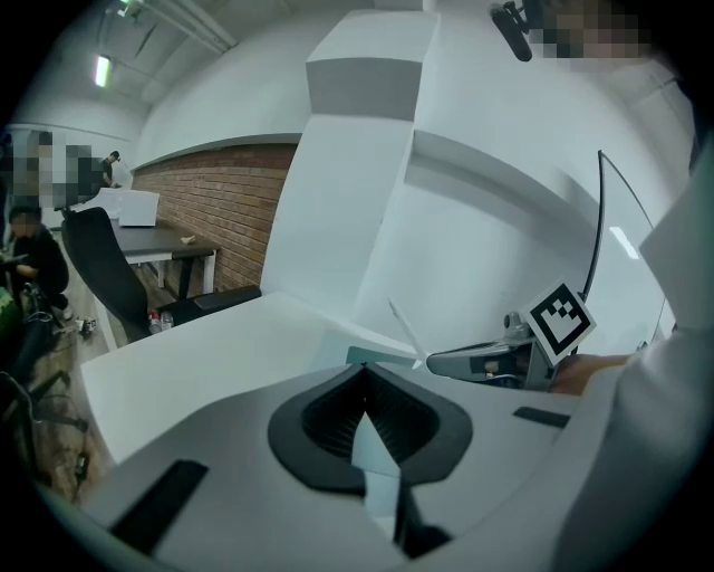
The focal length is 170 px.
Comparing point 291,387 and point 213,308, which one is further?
point 213,308

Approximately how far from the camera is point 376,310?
74.5 centimetres

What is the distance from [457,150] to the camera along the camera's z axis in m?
0.464

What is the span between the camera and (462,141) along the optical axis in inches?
16.40

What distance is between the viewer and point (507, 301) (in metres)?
0.609

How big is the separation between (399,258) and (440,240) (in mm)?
183

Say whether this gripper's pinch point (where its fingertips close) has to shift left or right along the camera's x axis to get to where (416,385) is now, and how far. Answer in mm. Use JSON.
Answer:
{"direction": "right", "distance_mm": 19}

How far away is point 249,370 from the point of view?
25.4 centimetres

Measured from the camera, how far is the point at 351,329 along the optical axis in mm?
533

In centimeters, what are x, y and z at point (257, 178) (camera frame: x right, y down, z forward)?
(-58.5, -60.5, 78.4)

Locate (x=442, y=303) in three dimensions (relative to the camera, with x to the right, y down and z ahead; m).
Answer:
(0.356, 0.084, 0.678)

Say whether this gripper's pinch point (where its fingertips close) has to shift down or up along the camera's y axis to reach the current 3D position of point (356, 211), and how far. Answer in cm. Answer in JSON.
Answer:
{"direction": "up", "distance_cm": 28.3}

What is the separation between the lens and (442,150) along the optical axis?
0.504 meters

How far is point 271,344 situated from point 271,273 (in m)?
0.365

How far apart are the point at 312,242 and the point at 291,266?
122 mm

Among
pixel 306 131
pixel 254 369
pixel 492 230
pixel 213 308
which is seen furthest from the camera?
pixel 492 230

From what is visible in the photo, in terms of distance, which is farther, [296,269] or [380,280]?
[380,280]

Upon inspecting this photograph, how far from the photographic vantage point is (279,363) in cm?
29.9

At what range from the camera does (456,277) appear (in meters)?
0.649

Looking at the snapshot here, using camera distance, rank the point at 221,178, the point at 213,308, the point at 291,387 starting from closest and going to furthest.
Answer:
the point at 291,387 < the point at 213,308 < the point at 221,178

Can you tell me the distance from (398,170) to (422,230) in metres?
0.269

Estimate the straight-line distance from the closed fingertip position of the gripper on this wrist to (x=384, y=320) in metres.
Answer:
0.653

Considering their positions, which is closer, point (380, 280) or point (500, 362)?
point (500, 362)

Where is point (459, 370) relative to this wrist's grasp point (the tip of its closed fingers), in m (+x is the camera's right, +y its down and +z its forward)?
(0.111, 0.050, 0.062)

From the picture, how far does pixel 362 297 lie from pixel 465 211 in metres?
0.555

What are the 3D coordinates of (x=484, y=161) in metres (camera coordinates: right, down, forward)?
(0.458, -0.448, 0.449)

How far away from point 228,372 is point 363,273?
43.3 centimetres
